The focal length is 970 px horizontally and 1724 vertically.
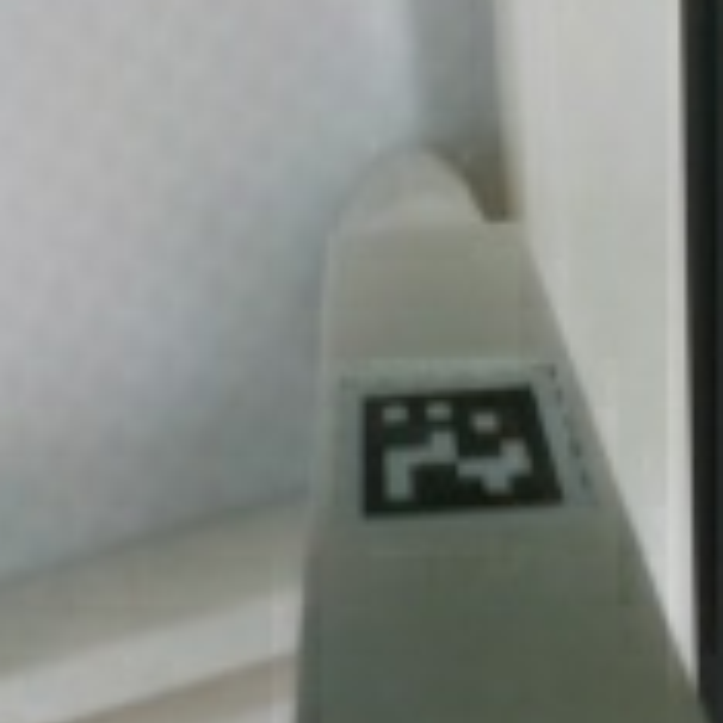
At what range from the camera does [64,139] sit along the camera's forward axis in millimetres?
182

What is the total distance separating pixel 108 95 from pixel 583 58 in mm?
85

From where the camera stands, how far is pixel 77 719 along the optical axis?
180 mm

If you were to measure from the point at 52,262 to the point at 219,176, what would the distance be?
0.03 m

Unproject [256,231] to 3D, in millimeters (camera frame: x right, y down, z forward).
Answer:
(-20, -14, 188)

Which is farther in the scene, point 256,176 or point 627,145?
point 256,176

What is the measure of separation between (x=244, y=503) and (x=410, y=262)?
0.08 m

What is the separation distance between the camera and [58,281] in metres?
0.19

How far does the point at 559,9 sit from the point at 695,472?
0.237 ft

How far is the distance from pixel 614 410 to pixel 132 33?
0.311 feet

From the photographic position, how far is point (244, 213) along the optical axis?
18.7 cm

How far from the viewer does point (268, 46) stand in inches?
7.15

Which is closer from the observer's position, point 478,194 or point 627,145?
point 627,145

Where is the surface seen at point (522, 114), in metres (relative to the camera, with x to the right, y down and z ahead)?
(0.027, -0.024, 0.164)

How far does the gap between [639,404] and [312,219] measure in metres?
0.06

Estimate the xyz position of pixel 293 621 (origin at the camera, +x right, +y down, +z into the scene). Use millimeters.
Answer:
(-12, 27, 179)

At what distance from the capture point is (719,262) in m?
0.19

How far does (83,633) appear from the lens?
18.3cm

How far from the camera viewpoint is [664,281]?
0.17 m

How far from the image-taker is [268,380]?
0.19 metres
